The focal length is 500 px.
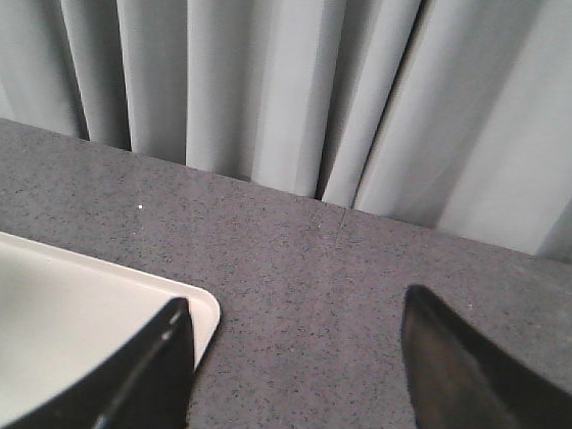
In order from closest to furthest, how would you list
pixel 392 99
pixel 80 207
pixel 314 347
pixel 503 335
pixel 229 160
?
pixel 314 347, pixel 503 335, pixel 392 99, pixel 80 207, pixel 229 160

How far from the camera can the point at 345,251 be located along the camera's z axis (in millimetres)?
604

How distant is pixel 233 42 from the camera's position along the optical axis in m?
0.595

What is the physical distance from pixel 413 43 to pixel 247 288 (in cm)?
31.7

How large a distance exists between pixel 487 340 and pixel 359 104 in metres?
0.507

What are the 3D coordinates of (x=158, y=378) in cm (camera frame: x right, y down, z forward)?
(-2.1, 2.7, 8.6)

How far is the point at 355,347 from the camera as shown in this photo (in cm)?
50.2

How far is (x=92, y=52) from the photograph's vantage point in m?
0.648

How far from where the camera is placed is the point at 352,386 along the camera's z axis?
470 millimetres

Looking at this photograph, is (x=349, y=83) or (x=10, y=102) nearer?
(x=349, y=83)

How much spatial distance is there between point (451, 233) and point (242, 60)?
1.196 feet

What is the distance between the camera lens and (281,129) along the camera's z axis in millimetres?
629

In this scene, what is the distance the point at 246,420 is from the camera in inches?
17.19

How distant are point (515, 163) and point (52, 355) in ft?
1.737

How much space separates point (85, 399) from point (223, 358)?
0.419 metres

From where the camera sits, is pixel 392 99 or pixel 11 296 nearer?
pixel 11 296

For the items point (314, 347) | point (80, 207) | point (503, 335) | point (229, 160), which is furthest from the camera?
point (229, 160)

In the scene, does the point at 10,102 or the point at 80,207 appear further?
the point at 10,102

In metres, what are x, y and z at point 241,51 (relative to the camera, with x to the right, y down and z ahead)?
(-0.054, -0.199, 0.607)

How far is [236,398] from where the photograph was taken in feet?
1.476

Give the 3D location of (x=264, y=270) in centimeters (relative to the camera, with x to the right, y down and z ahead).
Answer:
(-2.5, 6.2, 56.8)

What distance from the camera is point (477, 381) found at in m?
0.076

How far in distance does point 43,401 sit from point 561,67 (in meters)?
0.578
